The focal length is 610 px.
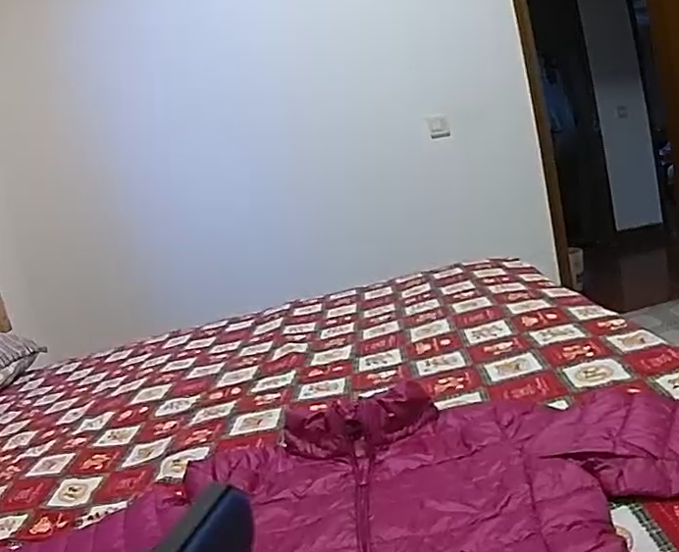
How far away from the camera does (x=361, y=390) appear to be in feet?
2.999

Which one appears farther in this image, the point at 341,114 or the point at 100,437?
the point at 341,114

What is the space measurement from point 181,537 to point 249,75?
8.517 feet

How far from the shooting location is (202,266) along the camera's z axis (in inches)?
101.85

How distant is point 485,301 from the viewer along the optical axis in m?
1.226

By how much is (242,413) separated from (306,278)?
1.685 metres

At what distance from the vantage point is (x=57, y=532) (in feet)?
2.319

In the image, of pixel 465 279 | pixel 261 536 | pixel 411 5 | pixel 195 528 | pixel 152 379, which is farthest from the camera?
pixel 411 5

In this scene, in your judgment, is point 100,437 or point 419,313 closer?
point 100,437

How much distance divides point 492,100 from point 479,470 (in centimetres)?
228.1

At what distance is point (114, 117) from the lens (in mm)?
2491

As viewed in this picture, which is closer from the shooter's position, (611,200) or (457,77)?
(457,77)

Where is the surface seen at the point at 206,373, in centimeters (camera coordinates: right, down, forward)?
(-28.6, 19.7, 124.2)

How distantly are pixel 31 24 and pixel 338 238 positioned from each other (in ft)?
5.994

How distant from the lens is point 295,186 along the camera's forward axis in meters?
2.571

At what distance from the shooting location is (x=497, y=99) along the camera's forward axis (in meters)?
2.550

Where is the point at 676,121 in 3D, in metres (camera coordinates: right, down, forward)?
(1.644, -0.819, 2.613)

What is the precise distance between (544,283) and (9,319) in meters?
2.087

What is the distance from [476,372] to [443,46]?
202.2 centimetres

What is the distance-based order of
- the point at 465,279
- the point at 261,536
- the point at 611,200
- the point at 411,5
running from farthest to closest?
1. the point at 611,200
2. the point at 411,5
3. the point at 465,279
4. the point at 261,536

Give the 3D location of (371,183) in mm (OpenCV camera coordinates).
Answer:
(130, -396, 2585)

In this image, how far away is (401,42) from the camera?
2505mm

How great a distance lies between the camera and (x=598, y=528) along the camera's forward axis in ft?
1.337
